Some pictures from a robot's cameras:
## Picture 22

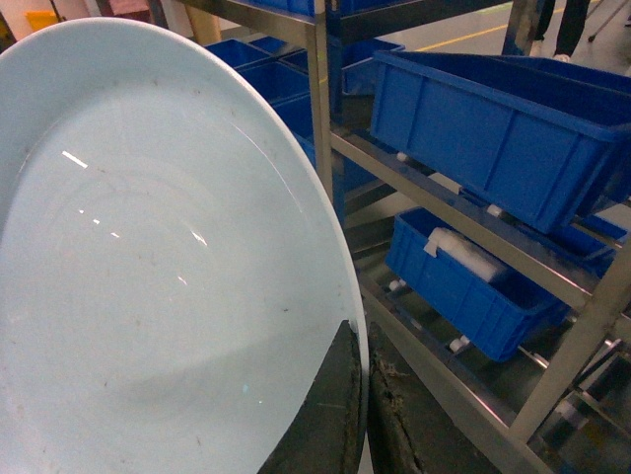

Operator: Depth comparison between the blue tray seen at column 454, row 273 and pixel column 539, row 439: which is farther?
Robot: The blue tray seen at column 454, row 273
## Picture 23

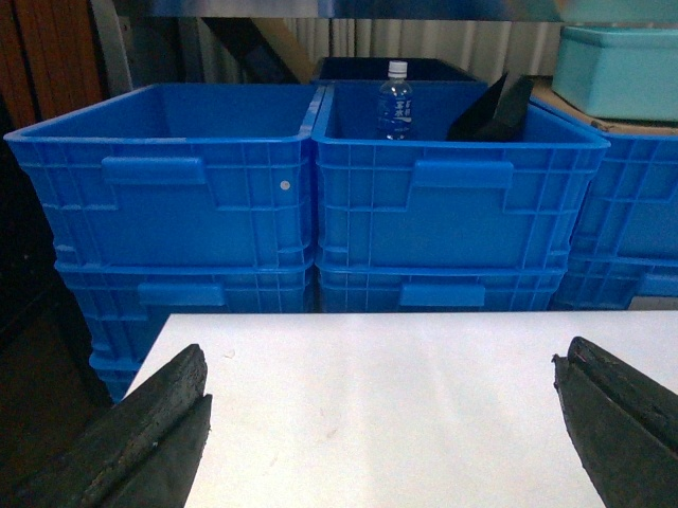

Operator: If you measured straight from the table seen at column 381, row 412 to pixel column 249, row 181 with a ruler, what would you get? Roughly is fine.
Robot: About 0.27 meters
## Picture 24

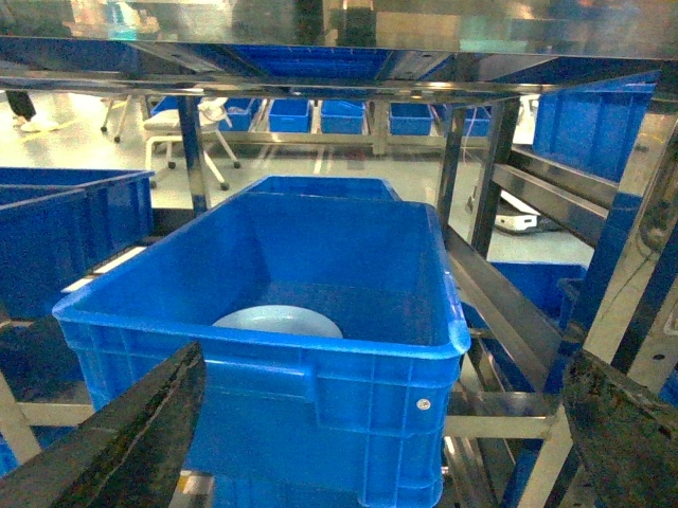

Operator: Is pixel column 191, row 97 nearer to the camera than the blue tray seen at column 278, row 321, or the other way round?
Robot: The blue tray seen at column 278, row 321
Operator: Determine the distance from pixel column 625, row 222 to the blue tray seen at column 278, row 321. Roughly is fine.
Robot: About 0.45 meters
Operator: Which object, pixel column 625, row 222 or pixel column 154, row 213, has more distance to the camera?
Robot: Pixel column 154, row 213
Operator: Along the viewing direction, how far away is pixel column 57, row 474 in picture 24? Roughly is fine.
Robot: About 0.06 meters
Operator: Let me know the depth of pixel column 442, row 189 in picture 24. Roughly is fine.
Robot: About 1.13 meters
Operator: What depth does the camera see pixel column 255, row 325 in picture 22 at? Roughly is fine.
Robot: About 0.12 meters
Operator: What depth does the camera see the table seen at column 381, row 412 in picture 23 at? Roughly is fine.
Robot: About 0.40 meters
